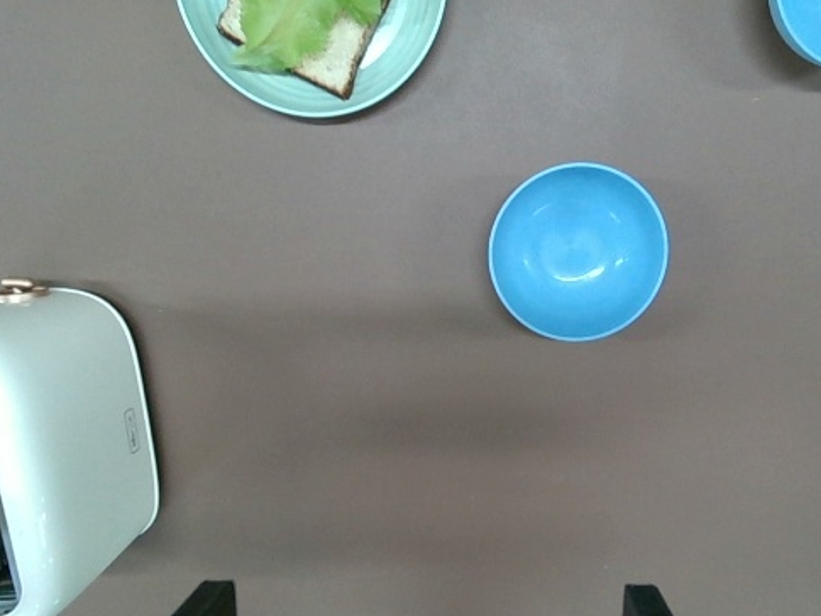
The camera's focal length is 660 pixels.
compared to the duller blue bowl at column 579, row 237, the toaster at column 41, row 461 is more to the left in this shot.
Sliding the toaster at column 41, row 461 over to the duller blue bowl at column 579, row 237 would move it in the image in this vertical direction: up.
